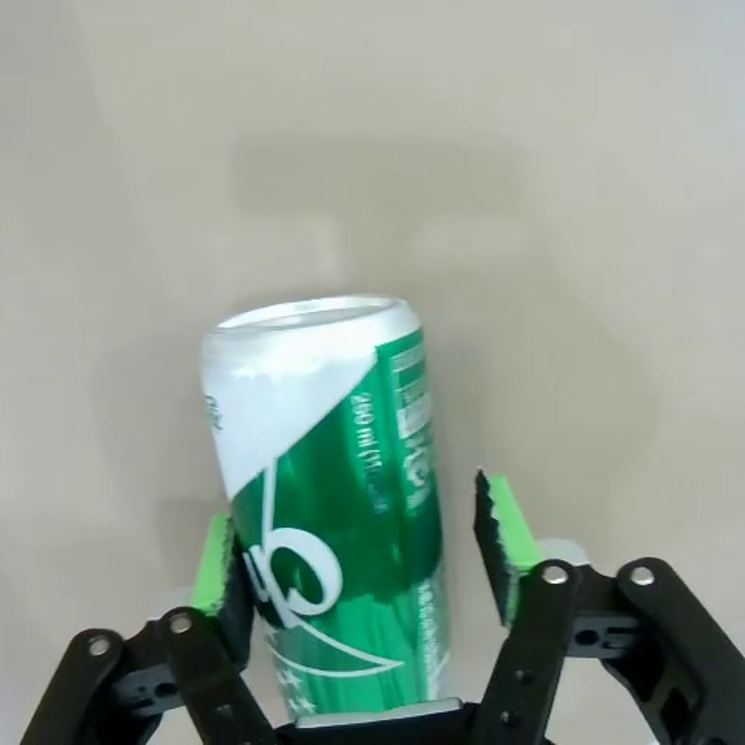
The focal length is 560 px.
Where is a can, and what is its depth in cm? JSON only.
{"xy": [315, 384], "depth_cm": 10.7}
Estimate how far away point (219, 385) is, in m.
0.11
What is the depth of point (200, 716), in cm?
7.9
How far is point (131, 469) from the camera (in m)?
0.16
